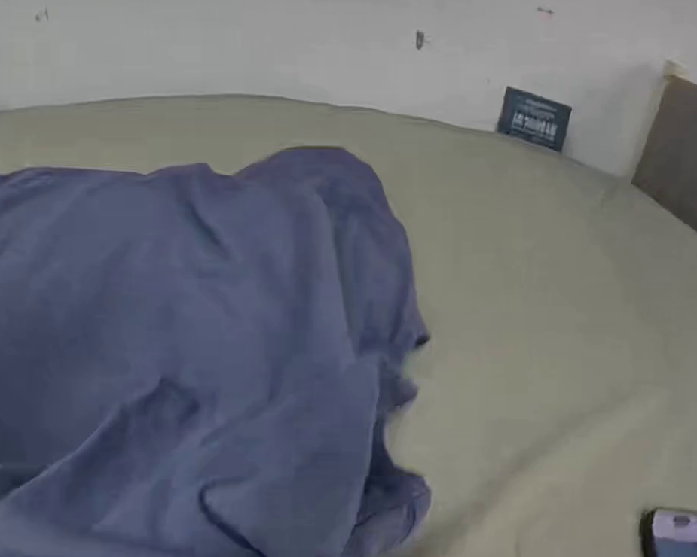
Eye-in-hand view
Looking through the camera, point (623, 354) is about 34.4 centimeters away.
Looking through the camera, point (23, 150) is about 60.2 centimeters away.
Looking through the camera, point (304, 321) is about 27.7 centimeters away.
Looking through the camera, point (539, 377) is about 30.4 centimeters away.
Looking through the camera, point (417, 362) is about 29.7 centimeters away.
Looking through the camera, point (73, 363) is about 22.9 centimeters away.
